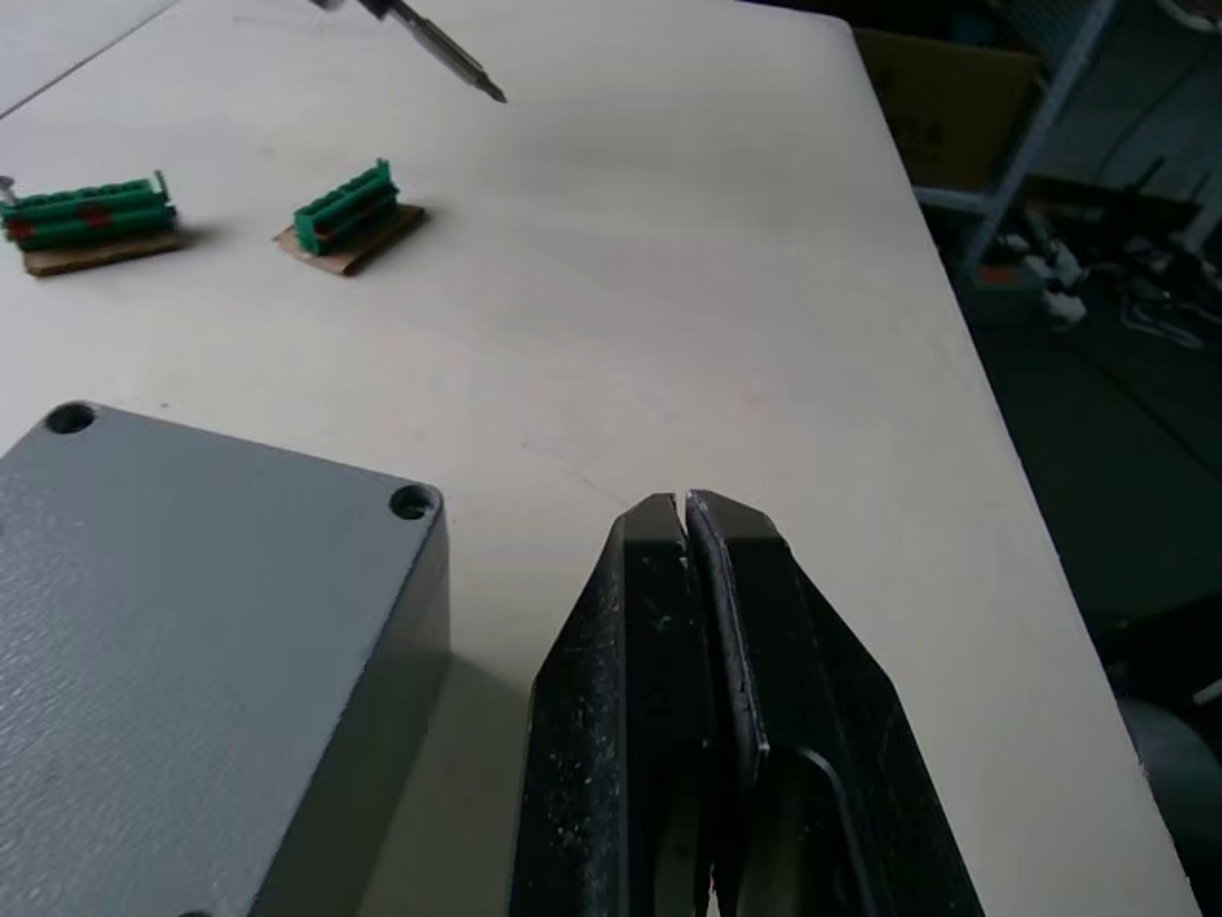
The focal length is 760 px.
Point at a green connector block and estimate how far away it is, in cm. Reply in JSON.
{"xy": [363, 201], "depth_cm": 26.7}
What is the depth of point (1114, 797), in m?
0.17
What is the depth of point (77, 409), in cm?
13.3
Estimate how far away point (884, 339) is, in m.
0.28
